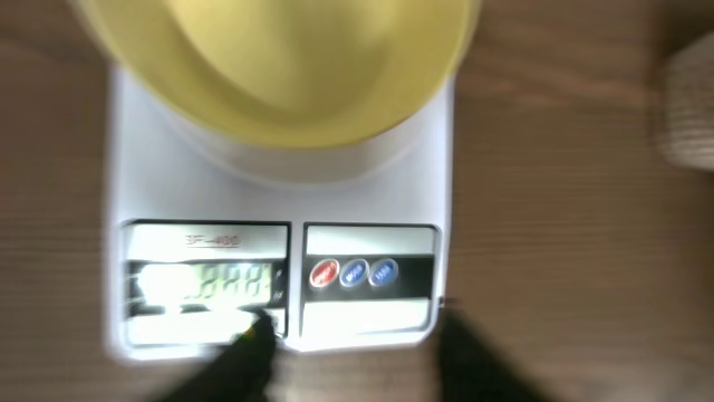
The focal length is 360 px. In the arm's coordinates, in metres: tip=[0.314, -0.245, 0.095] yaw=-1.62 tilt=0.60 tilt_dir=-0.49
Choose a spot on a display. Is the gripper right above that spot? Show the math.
Display: pixel (219, 285)
Where the gripper would land: (311, 285)
Gap right in the image ≈ -0.041 m
Gap up in the image ≈ 0.001 m
Image right, in the arm's axes = (cos(yaw), sin(yaw)) = (cos(-1.62), sin(-1.62)) = (-0.049, -0.999)
Image up, in the arm's axes = (-sin(yaw), cos(yaw)) = (0.999, -0.049)
Move = gap right × image right + gap up × image up = -0.041 × (-0.049, -0.999) + 0.001 × (0.999, -0.049) = (0.003, 0.041) m
Goal = tip + move = (0.314, -0.245) + (0.003, 0.041) = (0.317, -0.204) m
Distance to move = √(0.003² + 0.041²) = 0.041 m
Lined up (within 0.02 m)? 0.041 ≥ 0.02, so no
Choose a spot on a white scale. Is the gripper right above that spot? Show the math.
White scale: pixel (308, 239)
Where the gripper would land: (311, 285)
Gap right in the image ≈ -0.002 m
Gap up in the image ≈ 0.022 m
Image right, in the arm's axes = (cos(yaw), sin(yaw)) = (cos(-1.62), sin(-1.62)) = (-0.049, -0.999)
Image up, in the arm's axes = (-sin(yaw), cos(yaw)) = (0.999, -0.049)
Move = gap right × image right + gap up × image up = -0.002 × (-0.049, -0.999) + 0.022 × (0.999, -0.049) = (0.022, 0.001) m
Goal = tip + move = (0.314, -0.245) + (0.022, 0.001) = (0.336, -0.244) m
Distance to move = √(0.022² + 0.001²) = 0.022 m
Lined up (within 0.02 m)? 0.022 ≥ 0.02, so no
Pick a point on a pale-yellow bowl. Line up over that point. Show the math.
Pale-yellow bowl: pixel (293, 73)
Where the gripper would land: (311, 285)
Gap right in the image ≈ -0.012 m
Gap up in the image ≈ 0.089 m
Image right, in the arm's axes = (cos(yaw), sin(yaw)) = (cos(-1.62), sin(-1.62)) = (-0.049, -0.999)
Image up, in the arm's axes = (-sin(yaw), cos(yaw)) = (0.999, -0.049)
Move = gap right × image right + gap up × image up = -0.012 × (-0.049, -0.999) + 0.089 × (0.999, -0.049) = (0.089, 0.008) m
Goal = tip + move = (0.314, -0.245) + (0.089, 0.008) = (0.403, -0.237) m
Distance to move = √(0.089² + 0.008²) = 0.089 m
Lined up already (within 0.02 m)? 0.089 ≥ 0.02, so no
